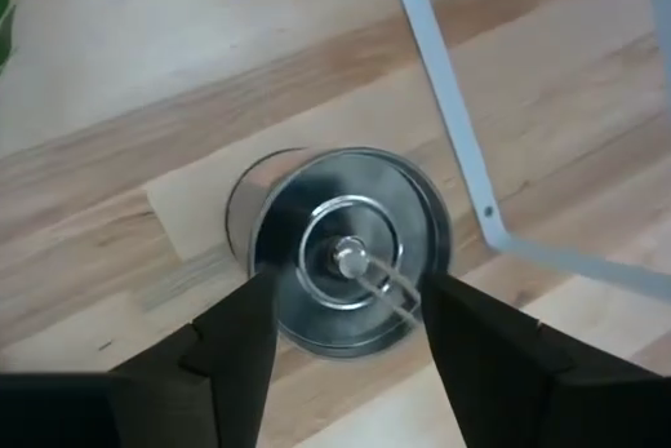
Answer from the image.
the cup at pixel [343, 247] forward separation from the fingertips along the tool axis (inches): 1.3
